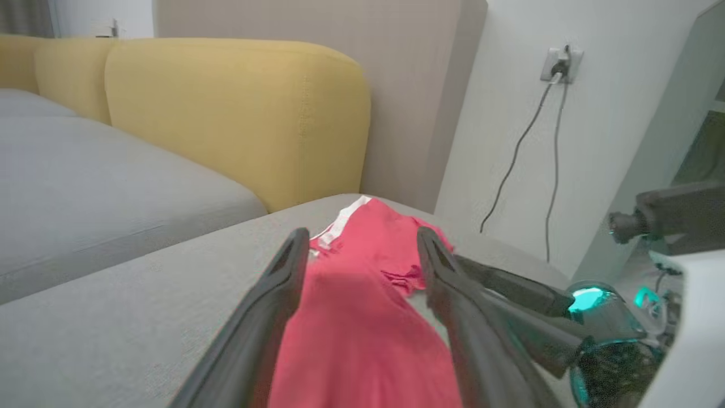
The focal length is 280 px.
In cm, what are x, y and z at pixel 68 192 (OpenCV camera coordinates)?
(-50.7, -4.1, 45.1)

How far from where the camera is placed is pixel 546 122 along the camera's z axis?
2.663ft

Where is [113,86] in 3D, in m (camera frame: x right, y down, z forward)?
(-0.998, -0.519, 1.055)

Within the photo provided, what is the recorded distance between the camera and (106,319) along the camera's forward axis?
0.743ft

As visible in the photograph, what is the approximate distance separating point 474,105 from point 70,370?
1037 mm

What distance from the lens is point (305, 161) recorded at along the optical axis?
65.1 centimetres

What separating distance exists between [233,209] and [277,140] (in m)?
0.187

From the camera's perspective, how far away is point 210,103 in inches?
28.66

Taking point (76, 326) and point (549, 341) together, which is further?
point (76, 326)

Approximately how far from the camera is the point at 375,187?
2.894ft

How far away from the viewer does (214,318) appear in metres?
0.243

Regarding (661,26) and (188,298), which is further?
(661,26)

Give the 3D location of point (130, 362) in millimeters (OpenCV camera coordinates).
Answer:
(-171, 108, 195)

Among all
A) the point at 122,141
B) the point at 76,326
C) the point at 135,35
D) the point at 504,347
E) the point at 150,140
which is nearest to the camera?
the point at 504,347

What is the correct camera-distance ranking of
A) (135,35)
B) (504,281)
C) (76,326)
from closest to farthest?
1. (504,281)
2. (76,326)
3. (135,35)

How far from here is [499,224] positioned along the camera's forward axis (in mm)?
962

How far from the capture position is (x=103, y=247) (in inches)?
15.83

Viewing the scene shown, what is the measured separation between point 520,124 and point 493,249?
1.893 ft

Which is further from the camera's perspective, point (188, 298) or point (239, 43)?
point (239, 43)

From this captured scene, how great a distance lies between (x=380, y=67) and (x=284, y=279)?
2.707 ft

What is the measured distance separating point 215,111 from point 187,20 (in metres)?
0.856

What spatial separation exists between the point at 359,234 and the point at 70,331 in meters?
0.289

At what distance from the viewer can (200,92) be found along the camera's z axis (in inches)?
29.29
